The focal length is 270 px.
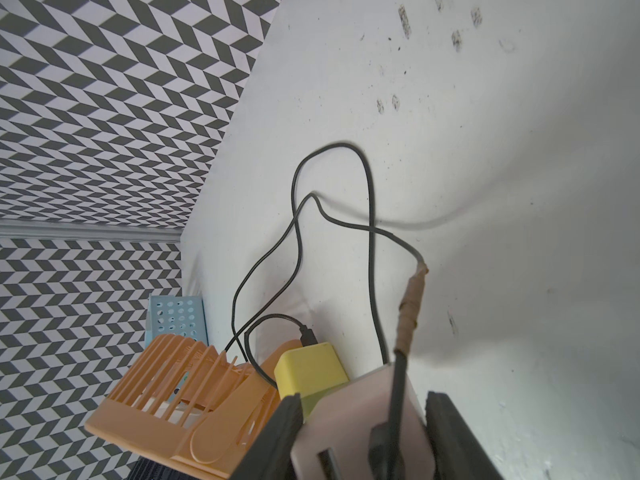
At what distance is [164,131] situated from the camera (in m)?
0.456

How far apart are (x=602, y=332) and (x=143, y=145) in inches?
22.96

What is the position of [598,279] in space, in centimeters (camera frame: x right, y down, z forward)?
(9.3, 1.2, 8.3)

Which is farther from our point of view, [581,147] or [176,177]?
[176,177]

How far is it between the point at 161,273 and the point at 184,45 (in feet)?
1.945

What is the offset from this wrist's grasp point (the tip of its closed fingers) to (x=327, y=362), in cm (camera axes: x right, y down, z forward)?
(-0.2, 2.3, 8.4)

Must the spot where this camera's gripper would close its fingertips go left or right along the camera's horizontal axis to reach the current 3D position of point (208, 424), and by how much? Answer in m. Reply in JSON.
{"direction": "left", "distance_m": 0.072}

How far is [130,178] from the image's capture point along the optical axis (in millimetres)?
555

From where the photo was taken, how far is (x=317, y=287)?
215mm

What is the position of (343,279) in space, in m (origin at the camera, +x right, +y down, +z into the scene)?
(0.018, 0.026, 0.189)

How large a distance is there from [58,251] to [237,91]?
1.941 ft

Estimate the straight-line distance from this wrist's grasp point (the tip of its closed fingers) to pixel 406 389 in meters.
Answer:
0.026

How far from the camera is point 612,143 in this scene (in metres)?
0.083

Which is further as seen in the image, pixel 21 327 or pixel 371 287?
pixel 21 327

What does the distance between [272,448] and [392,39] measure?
0.649 feet

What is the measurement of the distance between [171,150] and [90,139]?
0.353 ft

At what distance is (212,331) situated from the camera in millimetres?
465

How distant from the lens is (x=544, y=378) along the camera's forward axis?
0.093 m

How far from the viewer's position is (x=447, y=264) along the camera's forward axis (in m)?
0.126

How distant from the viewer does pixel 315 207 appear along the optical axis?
0.734ft

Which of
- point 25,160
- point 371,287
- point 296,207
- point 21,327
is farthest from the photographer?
point 21,327

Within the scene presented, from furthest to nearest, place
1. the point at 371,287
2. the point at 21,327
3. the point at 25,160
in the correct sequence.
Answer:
the point at 21,327 → the point at 25,160 → the point at 371,287

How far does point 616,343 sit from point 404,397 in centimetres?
7.1

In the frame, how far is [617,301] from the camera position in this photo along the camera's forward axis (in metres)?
0.079

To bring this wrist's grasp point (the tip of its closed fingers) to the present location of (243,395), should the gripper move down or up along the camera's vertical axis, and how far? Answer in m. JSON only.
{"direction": "down", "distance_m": 0.042}

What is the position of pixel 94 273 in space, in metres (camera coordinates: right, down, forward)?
(-0.543, 0.076, 0.687)

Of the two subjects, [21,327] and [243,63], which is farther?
[21,327]
